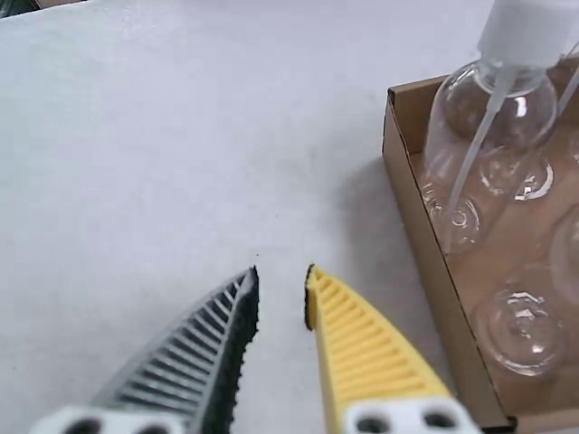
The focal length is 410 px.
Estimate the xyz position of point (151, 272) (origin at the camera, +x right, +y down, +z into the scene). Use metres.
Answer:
(-0.078, 0.030, 0.228)

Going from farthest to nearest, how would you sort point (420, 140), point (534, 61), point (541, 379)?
1. point (420, 140)
2. point (541, 379)
3. point (534, 61)

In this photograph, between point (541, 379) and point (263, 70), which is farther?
point (263, 70)

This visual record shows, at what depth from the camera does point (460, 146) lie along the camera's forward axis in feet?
0.482

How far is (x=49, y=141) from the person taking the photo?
0.294 meters

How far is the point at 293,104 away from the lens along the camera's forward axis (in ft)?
0.936

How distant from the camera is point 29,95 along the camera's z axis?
324 mm

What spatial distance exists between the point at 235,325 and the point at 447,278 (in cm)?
9.3

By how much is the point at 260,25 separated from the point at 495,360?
294mm

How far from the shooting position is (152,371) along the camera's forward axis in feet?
0.292

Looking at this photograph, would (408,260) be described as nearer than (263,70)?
Yes

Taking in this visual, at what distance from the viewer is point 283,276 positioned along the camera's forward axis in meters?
0.218

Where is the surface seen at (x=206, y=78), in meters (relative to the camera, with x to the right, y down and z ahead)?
(-0.064, -0.106, 0.310)

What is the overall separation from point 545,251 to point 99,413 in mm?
209

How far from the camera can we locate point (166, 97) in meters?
0.304

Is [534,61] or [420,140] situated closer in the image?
[534,61]

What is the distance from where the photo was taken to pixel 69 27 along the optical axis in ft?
1.203

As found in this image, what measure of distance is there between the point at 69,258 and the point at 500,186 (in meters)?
0.231

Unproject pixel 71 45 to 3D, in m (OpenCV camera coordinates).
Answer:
(-0.189, -0.148, 0.352)

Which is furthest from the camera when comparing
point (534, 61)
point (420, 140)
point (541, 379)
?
point (420, 140)

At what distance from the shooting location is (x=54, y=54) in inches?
13.72

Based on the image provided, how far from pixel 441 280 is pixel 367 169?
99 mm

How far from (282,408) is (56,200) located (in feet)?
0.636
